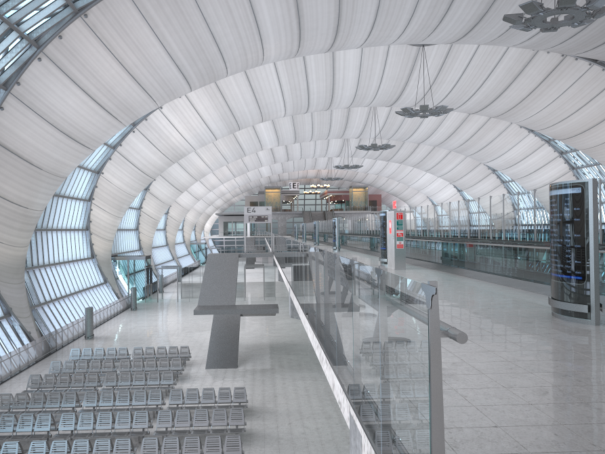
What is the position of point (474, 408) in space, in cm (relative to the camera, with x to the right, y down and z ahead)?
(121, 128, 427)

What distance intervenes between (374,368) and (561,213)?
18.9ft

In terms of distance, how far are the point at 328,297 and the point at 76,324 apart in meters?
33.1

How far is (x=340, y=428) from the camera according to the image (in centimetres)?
1889

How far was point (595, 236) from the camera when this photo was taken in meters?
7.75

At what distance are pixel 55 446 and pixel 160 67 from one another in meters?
18.5

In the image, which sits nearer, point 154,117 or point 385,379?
point 385,379

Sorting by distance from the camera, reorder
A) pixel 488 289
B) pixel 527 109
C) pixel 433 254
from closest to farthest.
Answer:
pixel 488 289 → pixel 433 254 → pixel 527 109

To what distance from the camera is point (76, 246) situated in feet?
144

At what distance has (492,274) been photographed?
13.7 metres

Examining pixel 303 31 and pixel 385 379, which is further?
pixel 303 31

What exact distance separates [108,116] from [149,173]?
18.6m

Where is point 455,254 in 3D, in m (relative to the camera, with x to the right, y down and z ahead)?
(4.23, 0.76, 16.67)

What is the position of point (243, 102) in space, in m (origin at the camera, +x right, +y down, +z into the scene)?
(-4.51, -9.50, 45.78)

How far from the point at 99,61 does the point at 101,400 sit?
579 inches

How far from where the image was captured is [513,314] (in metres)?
8.84

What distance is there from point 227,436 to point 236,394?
15.4 ft

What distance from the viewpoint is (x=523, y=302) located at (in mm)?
10162

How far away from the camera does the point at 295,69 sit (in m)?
43.8

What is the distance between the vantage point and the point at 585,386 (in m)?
4.82

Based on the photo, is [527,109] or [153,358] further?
[527,109]

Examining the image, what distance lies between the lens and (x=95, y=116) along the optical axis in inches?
1141

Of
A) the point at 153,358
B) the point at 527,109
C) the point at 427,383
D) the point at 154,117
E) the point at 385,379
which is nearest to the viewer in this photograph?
the point at 427,383
